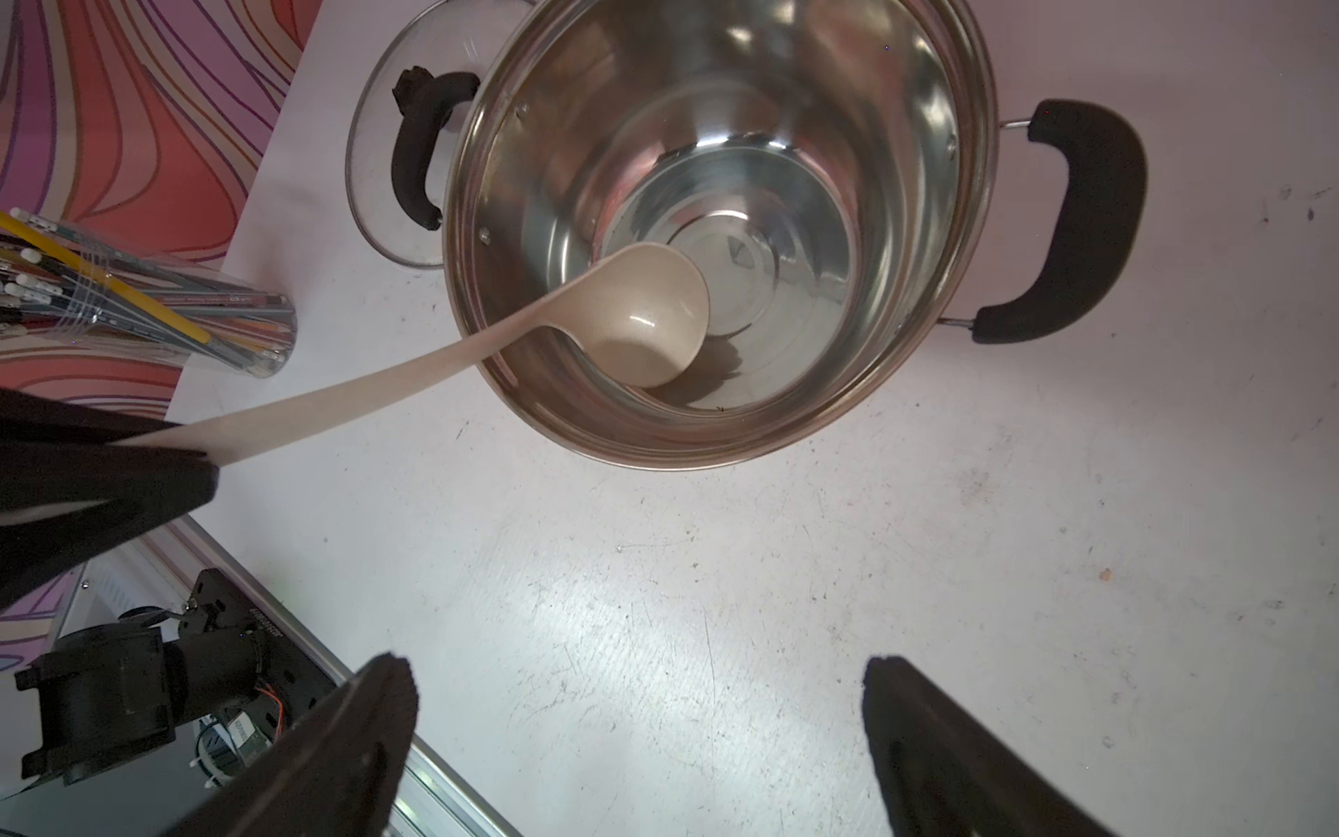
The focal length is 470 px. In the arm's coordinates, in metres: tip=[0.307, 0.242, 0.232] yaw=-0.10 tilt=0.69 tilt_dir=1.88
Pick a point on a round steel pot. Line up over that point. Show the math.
Round steel pot: at (774, 134)
Spot straight below the gripper: (753, 557)
Offset right in the image ≈ 0.022 m
Offset up in the image ≈ 0.258 m
Image right, in the arm's axes = (cos(yaw), sin(yaw)) = (cos(-0.10), sin(-0.10)) = (0.995, -0.100)
Image up, in the arm's axes = (-sin(yaw), cos(yaw)) = (0.100, 0.995)
Move = offset right * image right + offset up * image up = 0.022 * (0.995, -0.100) + 0.258 * (0.100, 0.995) = (0.048, 0.255) m
New position = tip + move = (0.307, 0.242) + (0.048, 0.255) = (0.355, 0.497) m
Length of the move = sqrt(0.048^2 + 0.255^2) = 0.259 m
Already lined up (within 0.02 m)? 0.259 >= 0.02, so no
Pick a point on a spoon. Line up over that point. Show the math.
Spoon: at (634, 309)
Spot straight below the gripper: (753, 557)
Offset right in the image ≈ -0.059 m
Offset up in the image ≈ 0.138 m
Image right, in the arm's axes = (cos(yaw), sin(yaw)) = (cos(-0.10), sin(-0.10)) = (0.995, -0.100)
Image up, in the arm's axes = (-sin(yaw), cos(yaw)) = (0.100, 0.995)
Move = offset right * image right + offset up * image up = -0.059 * (0.995, -0.100) + 0.138 * (0.100, 0.995) = (-0.045, 0.143) m
New position = tip + move = (0.307, 0.242) + (-0.045, 0.143) = (0.262, 0.385) m
Length of the move = sqrt((-0.045)^2 + 0.143^2) = 0.150 m
Already lined up (within 0.02 m)? 0.150 >= 0.02, so no
